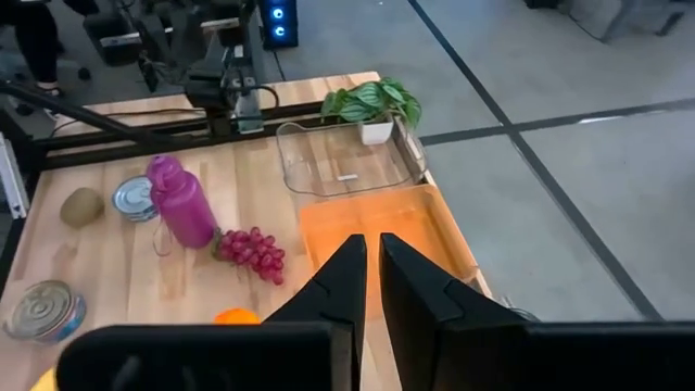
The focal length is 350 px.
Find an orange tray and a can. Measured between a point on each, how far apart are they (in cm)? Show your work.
Orange tray: pixel (406, 212), depth ≈ 67.9 cm
Can: pixel (47, 316), depth ≈ 49.9 cm
Gap across the image ≈ 56.1 cm
Depth gap = 67.9 − 49.9 = 18.0 cm
Straight-line distance = √(gap across the image² + depth gap²) = √(56.1² + 18.0²) = 58.9 cm
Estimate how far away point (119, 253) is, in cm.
60.1
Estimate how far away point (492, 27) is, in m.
2.765
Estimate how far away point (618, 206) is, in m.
1.761
